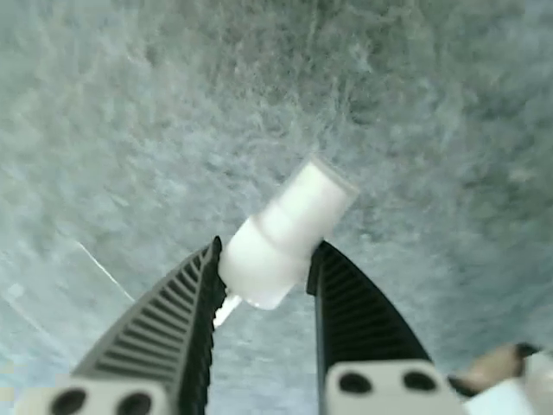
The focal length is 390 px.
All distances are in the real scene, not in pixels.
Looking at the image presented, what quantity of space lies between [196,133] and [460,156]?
0.134 metres

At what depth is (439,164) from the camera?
19.8cm

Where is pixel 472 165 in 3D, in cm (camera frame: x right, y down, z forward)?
(9.9, -2.2, 19.7)

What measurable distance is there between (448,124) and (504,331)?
0.126 metres

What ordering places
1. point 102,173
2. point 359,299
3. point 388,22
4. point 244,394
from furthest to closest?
point 244,394, point 102,173, point 388,22, point 359,299

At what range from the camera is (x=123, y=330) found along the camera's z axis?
92 mm

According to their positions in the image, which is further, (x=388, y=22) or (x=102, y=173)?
(x=102, y=173)

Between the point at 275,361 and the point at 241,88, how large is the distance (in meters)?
0.164

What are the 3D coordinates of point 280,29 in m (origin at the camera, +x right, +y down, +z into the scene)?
(0.003, -0.084, 0.182)

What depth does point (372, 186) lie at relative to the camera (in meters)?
0.204

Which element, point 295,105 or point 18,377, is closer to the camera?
point 295,105

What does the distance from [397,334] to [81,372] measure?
0.069m

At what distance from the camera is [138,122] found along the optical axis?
20.1 centimetres

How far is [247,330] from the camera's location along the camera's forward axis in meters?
0.237

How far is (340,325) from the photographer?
9.5cm

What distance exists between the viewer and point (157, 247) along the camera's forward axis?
0.223 m

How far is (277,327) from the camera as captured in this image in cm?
23.5

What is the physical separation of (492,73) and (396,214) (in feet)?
0.263

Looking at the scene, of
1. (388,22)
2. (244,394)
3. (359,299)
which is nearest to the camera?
(359,299)

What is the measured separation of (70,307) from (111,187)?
0.087 meters

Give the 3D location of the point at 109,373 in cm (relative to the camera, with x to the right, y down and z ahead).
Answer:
(-3.4, 3.3, 8.0)

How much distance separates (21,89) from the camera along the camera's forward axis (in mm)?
201
